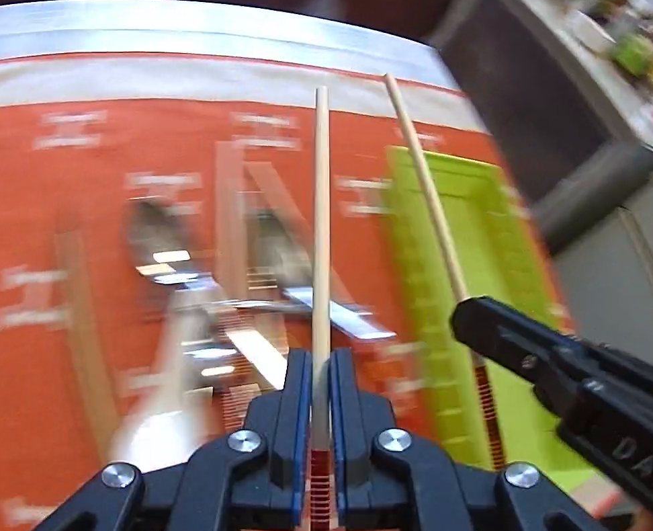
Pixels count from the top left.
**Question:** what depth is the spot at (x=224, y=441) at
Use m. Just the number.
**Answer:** 0.080

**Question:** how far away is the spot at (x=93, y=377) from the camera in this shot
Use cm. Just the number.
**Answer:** 21.3

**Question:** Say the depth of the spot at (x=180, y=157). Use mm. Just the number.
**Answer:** 307

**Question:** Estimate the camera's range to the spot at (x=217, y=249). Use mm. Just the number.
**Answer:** 283

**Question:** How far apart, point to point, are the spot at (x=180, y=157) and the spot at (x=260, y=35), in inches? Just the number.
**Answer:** 8.9

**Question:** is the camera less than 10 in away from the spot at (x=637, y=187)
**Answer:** No.

